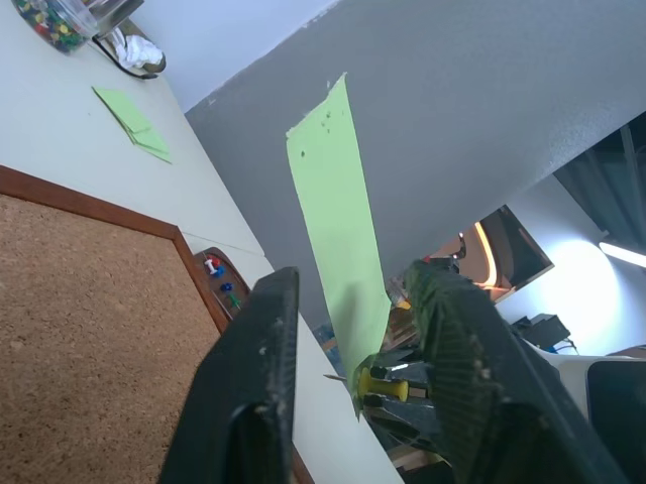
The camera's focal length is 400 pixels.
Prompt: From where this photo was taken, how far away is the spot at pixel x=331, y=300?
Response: approx. 10.9 cm

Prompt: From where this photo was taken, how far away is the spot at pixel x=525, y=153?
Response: approx. 89.5 cm

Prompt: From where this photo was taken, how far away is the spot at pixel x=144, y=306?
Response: approx. 24.0 cm

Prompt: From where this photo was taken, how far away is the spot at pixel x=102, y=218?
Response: approx. 25.6 cm

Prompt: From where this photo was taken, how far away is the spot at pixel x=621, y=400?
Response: approx. 13.8 cm

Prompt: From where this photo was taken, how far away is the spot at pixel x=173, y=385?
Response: approx. 21.6 cm

